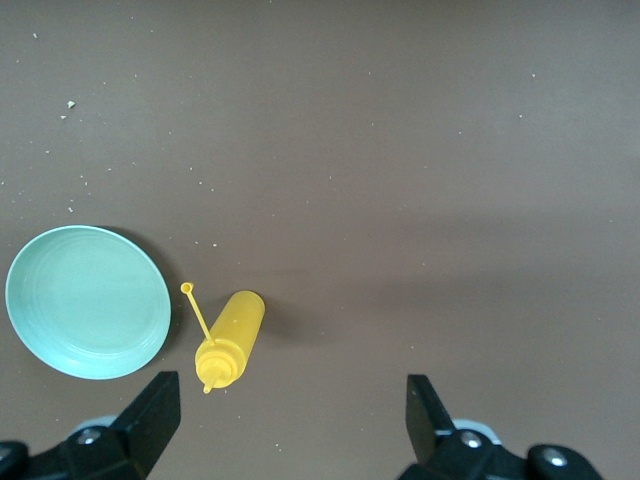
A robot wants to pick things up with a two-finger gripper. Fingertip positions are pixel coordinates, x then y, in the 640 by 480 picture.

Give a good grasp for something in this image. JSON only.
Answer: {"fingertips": [[188, 332], [256, 383]]}

